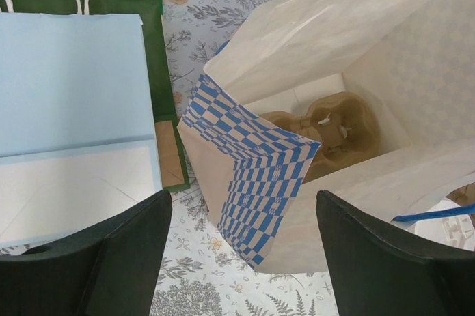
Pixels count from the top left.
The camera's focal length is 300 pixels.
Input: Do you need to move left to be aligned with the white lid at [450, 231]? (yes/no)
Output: No.
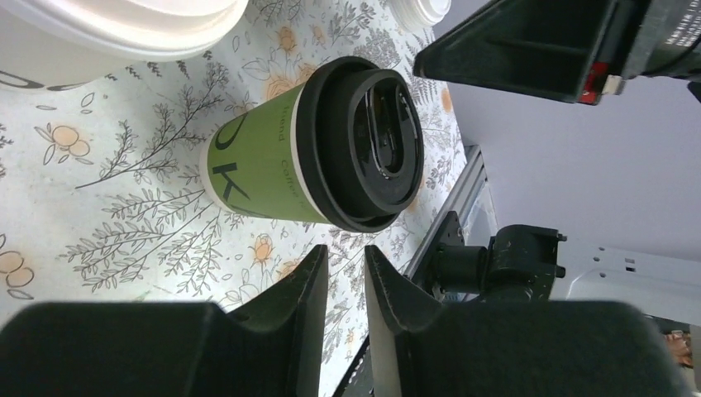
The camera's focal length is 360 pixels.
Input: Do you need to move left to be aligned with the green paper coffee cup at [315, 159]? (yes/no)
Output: Yes.
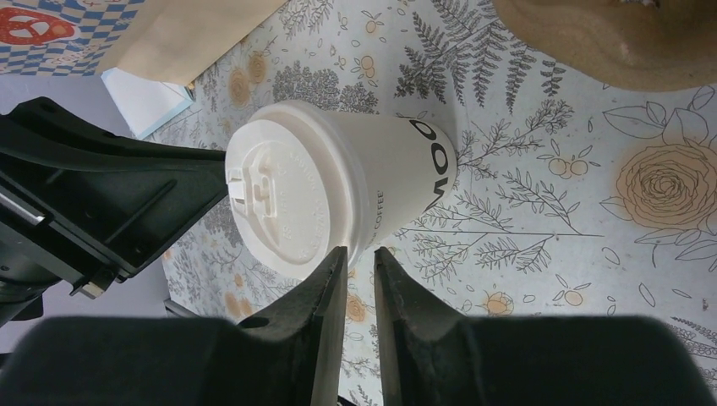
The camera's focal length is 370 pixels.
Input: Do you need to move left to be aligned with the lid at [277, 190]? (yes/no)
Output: Yes.
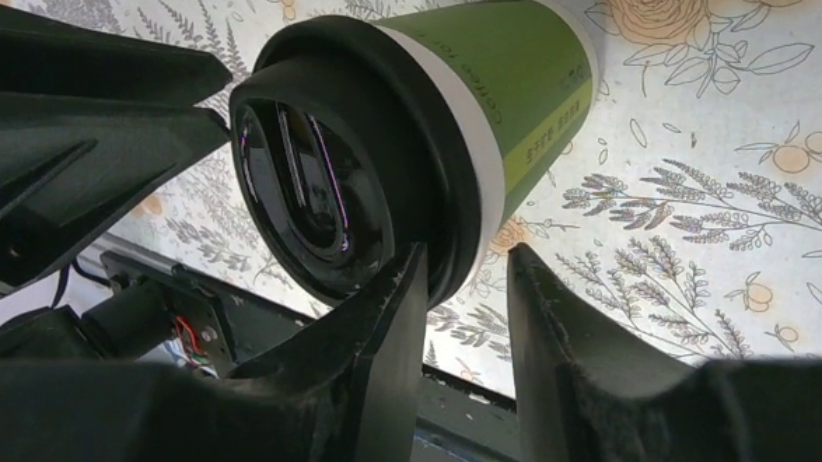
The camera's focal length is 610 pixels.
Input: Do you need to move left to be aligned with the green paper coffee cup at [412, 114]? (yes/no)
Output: Yes.
